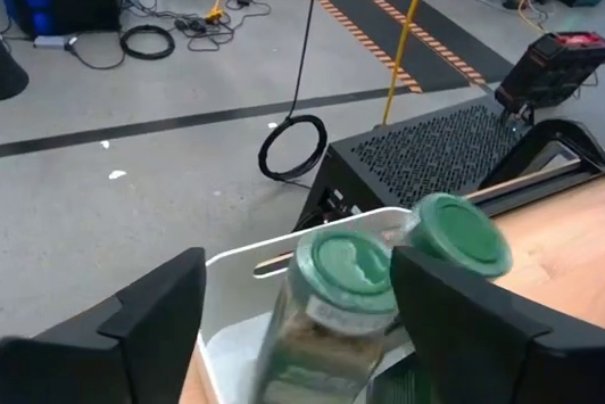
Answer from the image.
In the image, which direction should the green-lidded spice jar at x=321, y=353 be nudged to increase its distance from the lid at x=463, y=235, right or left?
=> left
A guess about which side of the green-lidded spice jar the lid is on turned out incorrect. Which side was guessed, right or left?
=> left
